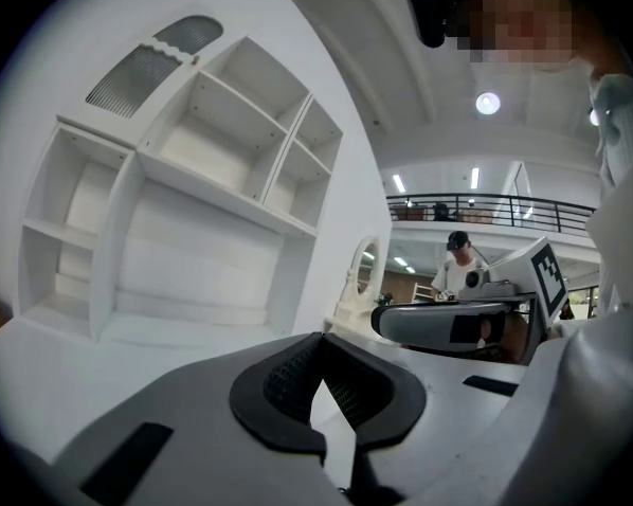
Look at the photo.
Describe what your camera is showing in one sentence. A fisheye view shows a gripper with black fingertips in front of an empty white shelf unit, with a person in a black cap and another gripper-like device bearing a black-and-white marker off to the right.
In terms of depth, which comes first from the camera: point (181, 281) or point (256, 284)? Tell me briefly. Point (181, 281), it seems.
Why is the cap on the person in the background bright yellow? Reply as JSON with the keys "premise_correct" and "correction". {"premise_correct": false, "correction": "The cap on the person in the background is black, not bright yellow."}
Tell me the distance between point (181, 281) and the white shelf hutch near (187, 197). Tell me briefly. Best guess: 33.3 cm.
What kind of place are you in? You are in a large, bright indoor space with a high white ceiling and a railed upper level.
